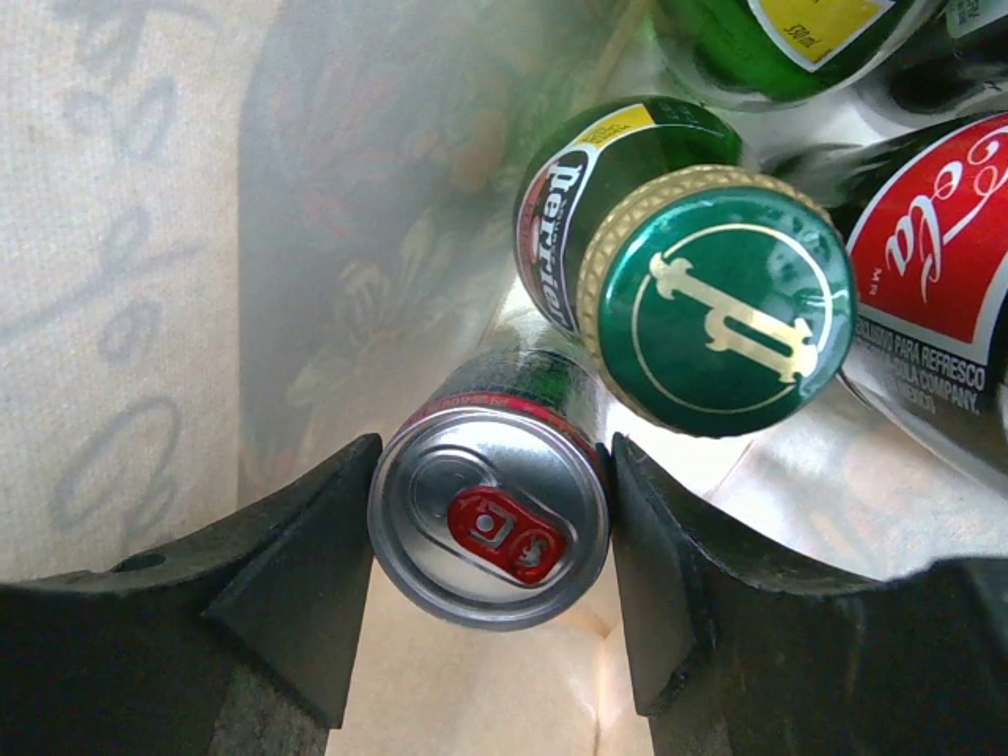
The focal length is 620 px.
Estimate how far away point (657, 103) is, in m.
0.129
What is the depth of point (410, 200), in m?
0.154
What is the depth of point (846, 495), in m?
0.196
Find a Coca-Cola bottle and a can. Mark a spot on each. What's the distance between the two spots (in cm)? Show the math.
Coca-Cola bottle: pixel (915, 200), depth ≈ 9.6 cm
Can: pixel (489, 507), depth ≈ 12.7 cm
Gap in the image plane ≈ 8.7 cm
Depth gap = 12.7 - 9.6 = 3.1 cm
Total distance = √(gap in the image plane² + depth gap²) = √(8.7² + 3.1²) = 9.2 cm
